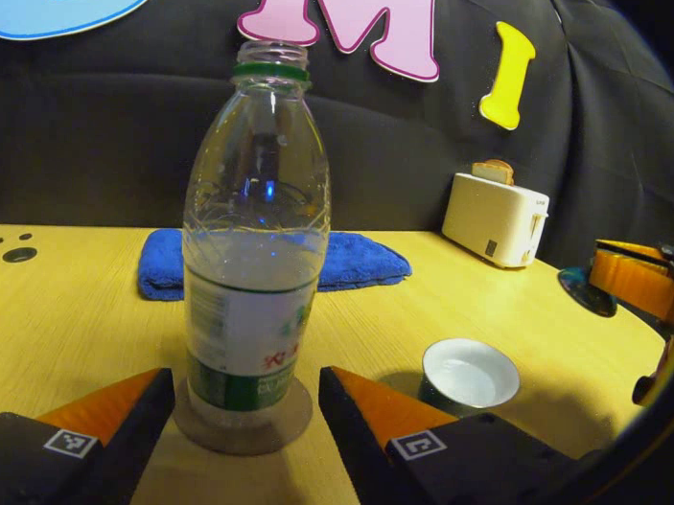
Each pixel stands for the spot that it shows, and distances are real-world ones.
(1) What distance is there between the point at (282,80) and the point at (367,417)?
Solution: About 5.6 inches.
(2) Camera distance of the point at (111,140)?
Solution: About 11.5 inches.
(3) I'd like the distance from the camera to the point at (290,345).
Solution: About 5.0 inches.
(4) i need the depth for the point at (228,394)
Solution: About 5.1 inches.
